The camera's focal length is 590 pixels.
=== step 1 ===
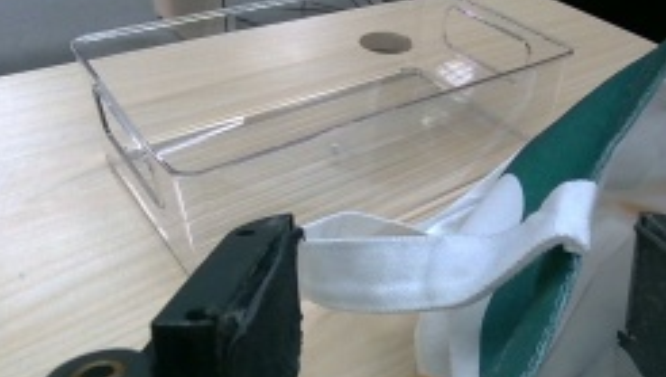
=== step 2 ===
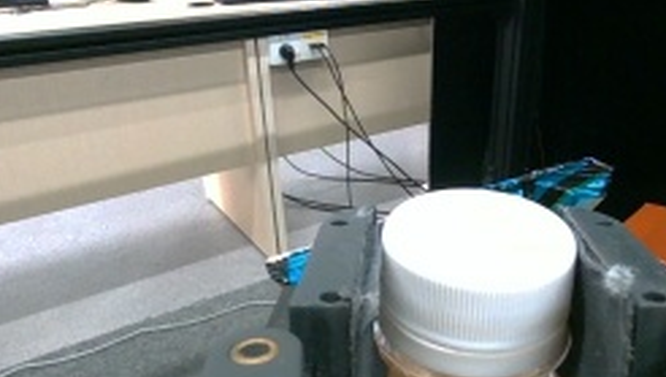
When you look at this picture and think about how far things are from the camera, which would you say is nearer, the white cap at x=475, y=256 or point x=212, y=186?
the white cap at x=475, y=256
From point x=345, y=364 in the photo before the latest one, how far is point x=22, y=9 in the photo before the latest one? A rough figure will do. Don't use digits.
two thousand three hundred twenty-six millimetres
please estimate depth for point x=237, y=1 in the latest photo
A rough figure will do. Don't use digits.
one thousand five hundred eighty-seven millimetres
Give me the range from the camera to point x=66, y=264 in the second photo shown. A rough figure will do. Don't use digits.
one thousand eight hundred ninety-nine millimetres
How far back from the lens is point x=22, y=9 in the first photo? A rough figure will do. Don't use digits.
two thousand two hundred nineteen millimetres
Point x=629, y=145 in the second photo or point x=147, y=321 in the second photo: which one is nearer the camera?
point x=629, y=145 in the second photo
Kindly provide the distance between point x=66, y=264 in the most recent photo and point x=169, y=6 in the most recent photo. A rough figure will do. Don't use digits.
eight hundred seventy millimetres
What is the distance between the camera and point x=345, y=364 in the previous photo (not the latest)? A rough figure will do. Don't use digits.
two hundred sixty-seven millimetres
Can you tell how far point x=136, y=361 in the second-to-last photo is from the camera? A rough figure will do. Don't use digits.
sixty-eight millimetres
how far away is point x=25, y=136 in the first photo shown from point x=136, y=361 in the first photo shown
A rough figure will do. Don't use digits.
three hundred ninety millimetres
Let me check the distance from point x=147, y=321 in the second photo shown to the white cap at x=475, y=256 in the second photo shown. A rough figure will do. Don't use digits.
one thousand six hundred fifty-two millimetres
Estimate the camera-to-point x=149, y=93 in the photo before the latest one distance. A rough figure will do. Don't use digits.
four hundred fifty-five millimetres
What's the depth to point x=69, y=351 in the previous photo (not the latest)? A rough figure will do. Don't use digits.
two hundred seventy-seven millimetres
